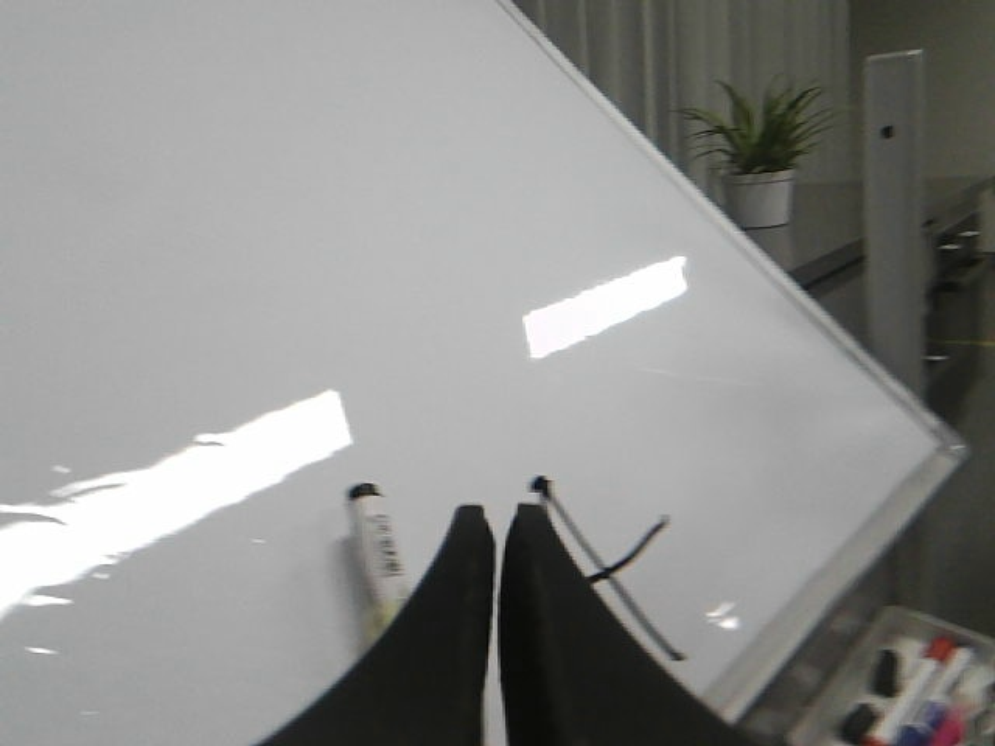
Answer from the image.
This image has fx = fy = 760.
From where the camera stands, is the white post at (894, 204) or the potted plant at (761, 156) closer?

The white post

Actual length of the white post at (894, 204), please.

Approximately 0.25 metres

